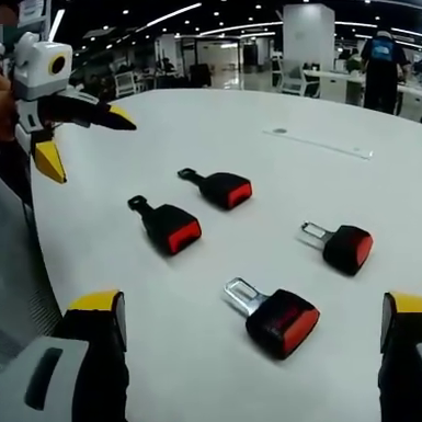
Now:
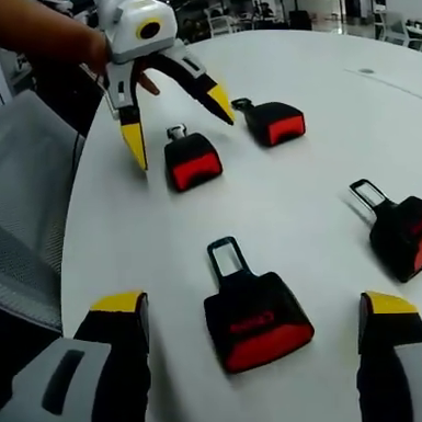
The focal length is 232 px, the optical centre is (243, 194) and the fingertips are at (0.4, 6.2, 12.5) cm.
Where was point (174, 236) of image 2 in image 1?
[185, 291]
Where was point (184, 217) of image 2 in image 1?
[185, 275]
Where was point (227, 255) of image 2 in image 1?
[241, 290]
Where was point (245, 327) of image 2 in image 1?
[283, 322]
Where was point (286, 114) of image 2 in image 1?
[238, 183]
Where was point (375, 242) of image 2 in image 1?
[328, 258]
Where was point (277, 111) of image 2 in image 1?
[228, 180]
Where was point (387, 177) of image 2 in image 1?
[320, 215]
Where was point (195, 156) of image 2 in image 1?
[182, 225]
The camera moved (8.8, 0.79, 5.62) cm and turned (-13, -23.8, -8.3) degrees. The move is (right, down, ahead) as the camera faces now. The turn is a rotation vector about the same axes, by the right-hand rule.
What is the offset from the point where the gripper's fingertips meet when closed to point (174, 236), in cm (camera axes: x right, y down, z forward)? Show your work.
Match in image 1: (185, 291)
Lens distortion: large, but it has little effect on this depth
Corrected for the turn = (185, 291) rotated by (13, 23.8, 8.3) degrees = (275, 230)
Parallax in x = 275 - 174 = 101 px
Pixels from centre = 275 - 243 = 32 px
Depth = (focal length × move right - pixels from centre × move ahead) / parallax = (232 × 8.8 - 32 × 5.62) / 101 = (2041.6 - 179.84) / 101 = 1861.76 / 101 = 18.4 cm
Right of the camera ≈ -5.7 cm
Down from the camera ≈ 3.5 cm
Offset = (right, down, depth) - fingertips = (-5.7, 3.5, 18.4) - (0.4, 6.2, 12.5) = (-6.1, -2.7, 5.9) cm
Would closing now pinch that exact spot? no
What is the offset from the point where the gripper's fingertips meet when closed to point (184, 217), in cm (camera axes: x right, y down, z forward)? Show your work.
Match in image 1: (185, 275)
Lens distortion: small
Corrected for the turn = (185, 275) rotated by (13, 23.8, 8.3) degrees = (277, 216)
Parallax in x = 277 - 184 = 93 px
Pixels from centre = 277 - 243 = 34 px
Depth = (focal length × move right - pixels from centre × move ahead) / parallax = (232 × 8.8 - 34 × 5.62) / 93 = (2041.6 - 191.08) / 93 = 1850.52 / 93 = 19.9 cm
Right of the camera ≈ -5.2 cm
Down from the camera ≈ 2.1 cm
Offset = (right, down, depth) - fingertips = (-5.2, 2.1, 19.9) - (0.4, 6.2, 12.5) = (-5.6, -4.1, 7.4) cm
Would closing now pinch that exact spot? no
